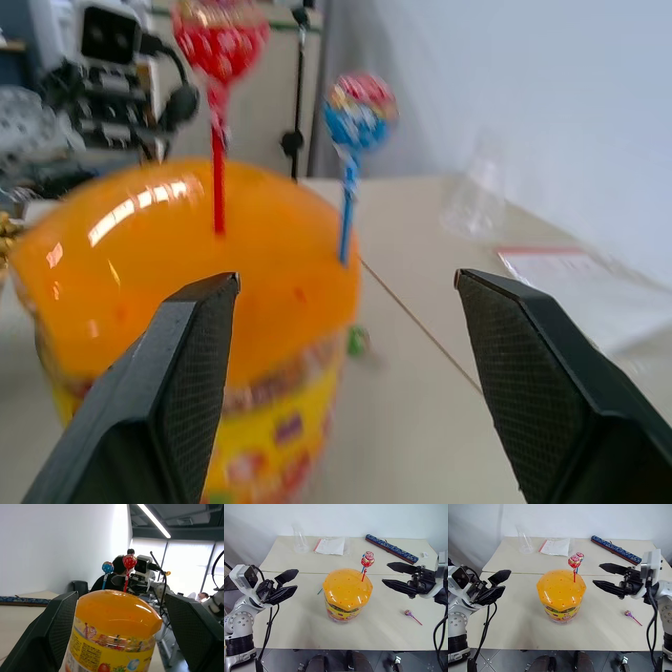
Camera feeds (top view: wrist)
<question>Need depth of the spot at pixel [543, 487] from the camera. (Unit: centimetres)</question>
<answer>About 6.6 centimetres from the camera.</answer>
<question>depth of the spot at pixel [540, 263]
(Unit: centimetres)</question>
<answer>Somewhere near 55.4 centimetres.</answer>
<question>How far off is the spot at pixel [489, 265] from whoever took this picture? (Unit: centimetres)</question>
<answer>Roughly 52.8 centimetres.</answer>
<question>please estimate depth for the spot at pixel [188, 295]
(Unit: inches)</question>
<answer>It's roughly 3.2 inches from the lens.</answer>
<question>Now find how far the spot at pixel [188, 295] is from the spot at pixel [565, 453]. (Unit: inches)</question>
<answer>It's about 2.8 inches.</answer>
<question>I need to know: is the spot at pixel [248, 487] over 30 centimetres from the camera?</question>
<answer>Nope</answer>
